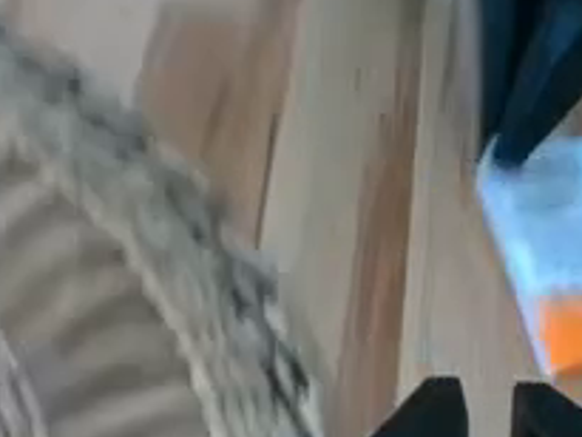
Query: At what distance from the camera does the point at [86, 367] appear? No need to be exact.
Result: approximately 23 centimetres
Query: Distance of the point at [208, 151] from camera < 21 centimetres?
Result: nope
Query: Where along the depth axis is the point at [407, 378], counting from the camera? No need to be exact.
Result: approximately 25 centimetres
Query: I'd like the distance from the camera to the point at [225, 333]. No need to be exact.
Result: approximately 24 centimetres
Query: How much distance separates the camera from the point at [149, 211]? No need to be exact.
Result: approximately 25 centimetres
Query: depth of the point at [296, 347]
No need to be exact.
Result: approximately 24 centimetres
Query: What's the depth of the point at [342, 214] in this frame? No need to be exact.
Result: approximately 27 centimetres
